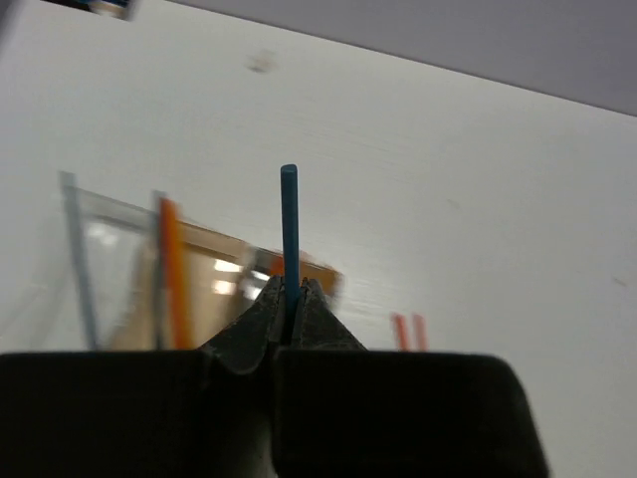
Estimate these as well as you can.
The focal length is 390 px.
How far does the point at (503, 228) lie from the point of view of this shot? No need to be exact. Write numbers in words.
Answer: Forty-three centimetres.
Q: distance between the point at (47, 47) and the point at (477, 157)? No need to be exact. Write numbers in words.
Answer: Forty-eight centimetres.
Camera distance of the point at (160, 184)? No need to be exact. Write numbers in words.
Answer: Thirty-nine centimetres.
